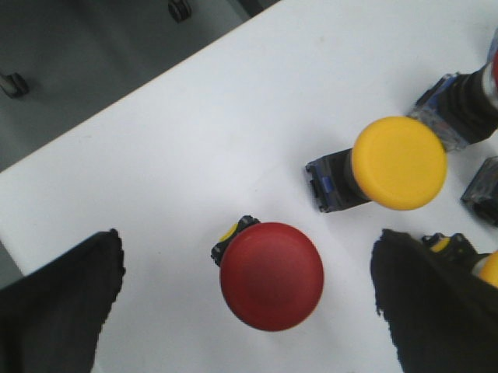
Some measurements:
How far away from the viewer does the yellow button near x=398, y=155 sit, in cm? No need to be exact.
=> Around 15 centimetres.
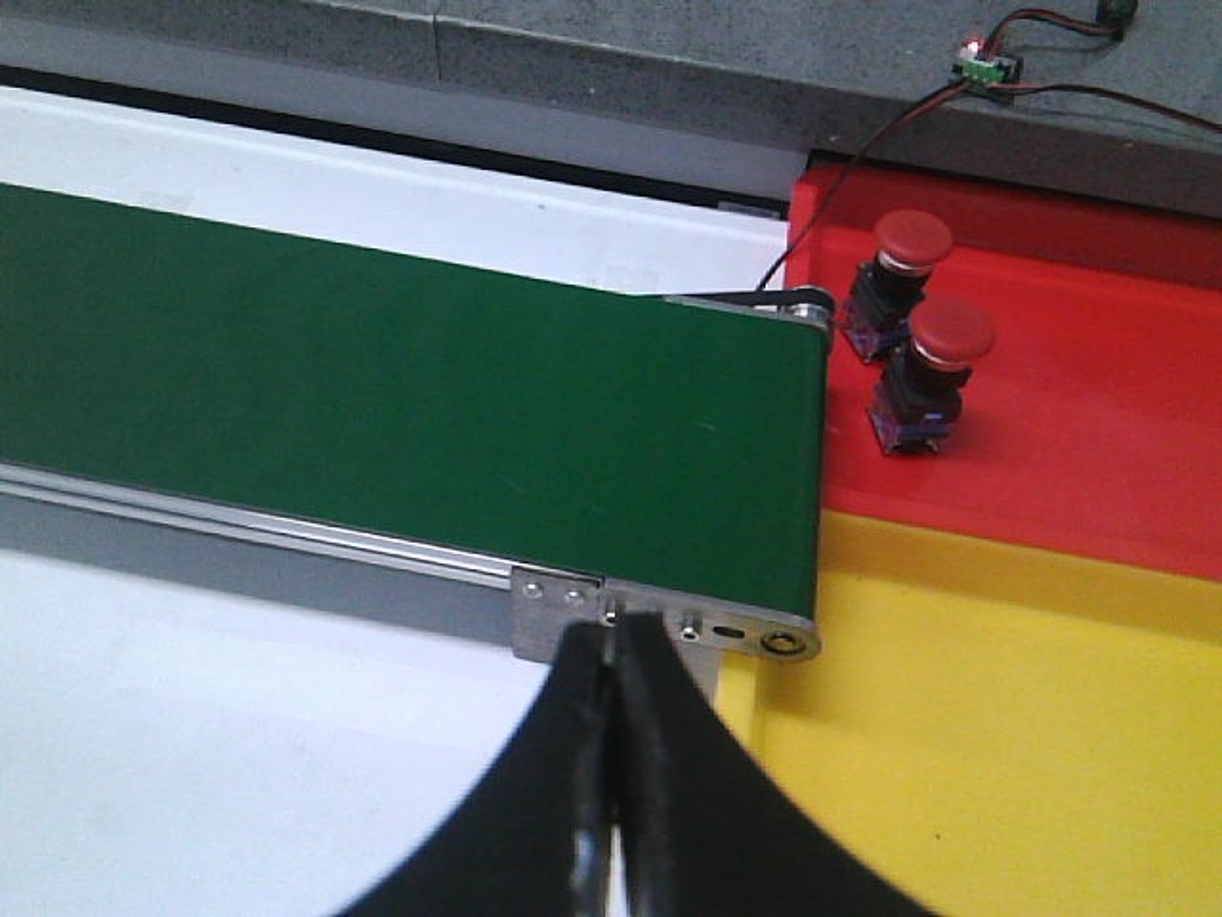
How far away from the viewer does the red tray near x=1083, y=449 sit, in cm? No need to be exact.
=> Around 48 centimetres.
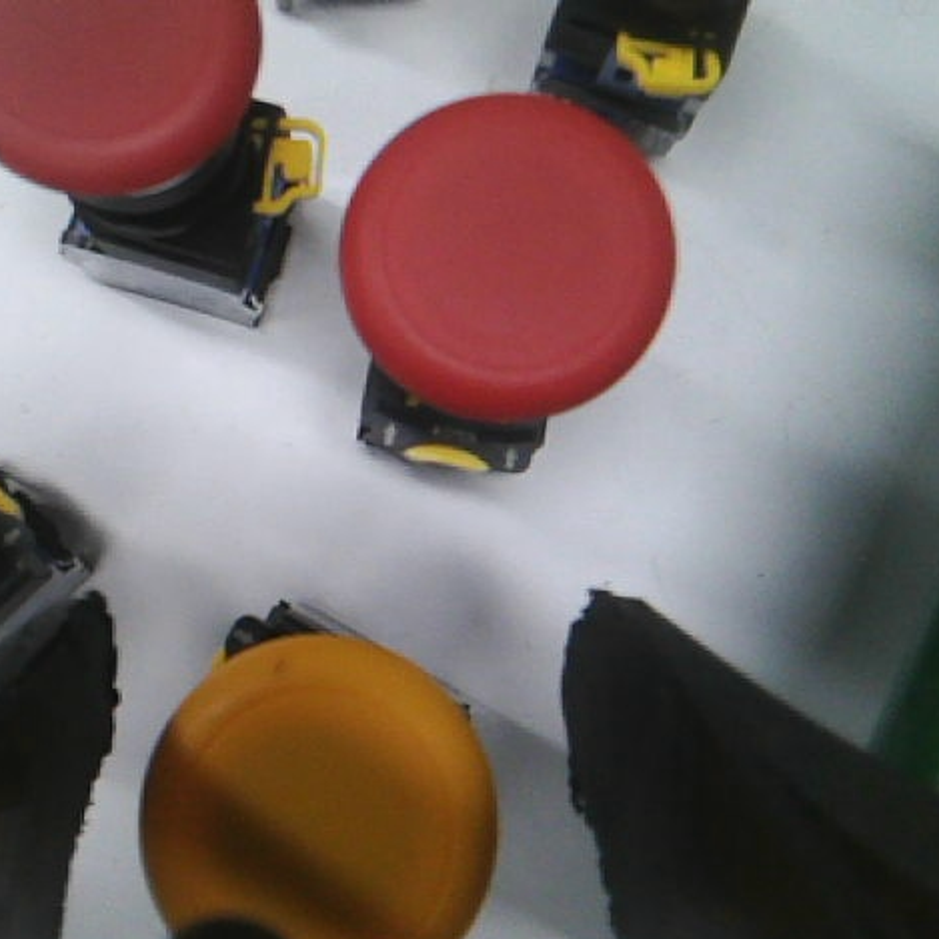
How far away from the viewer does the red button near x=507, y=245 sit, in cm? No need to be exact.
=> Around 11 centimetres.
